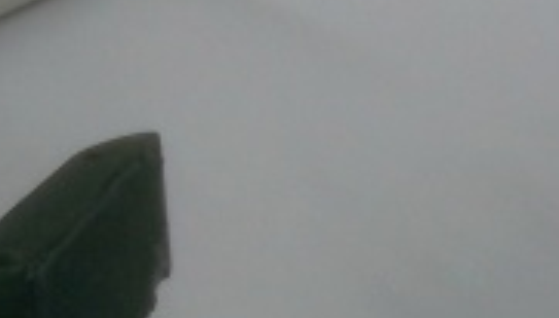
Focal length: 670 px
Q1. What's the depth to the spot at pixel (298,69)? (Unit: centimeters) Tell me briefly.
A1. From the lens, the spot at pixel (298,69) is about 30.0 centimeters away.

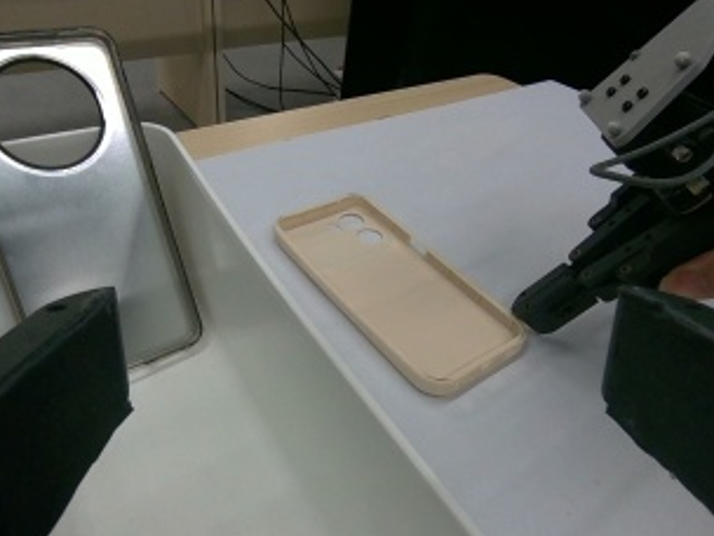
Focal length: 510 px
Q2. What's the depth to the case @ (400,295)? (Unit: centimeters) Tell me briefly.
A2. From the lens, the case @ (400,295) is about 32.0 centimeters away.

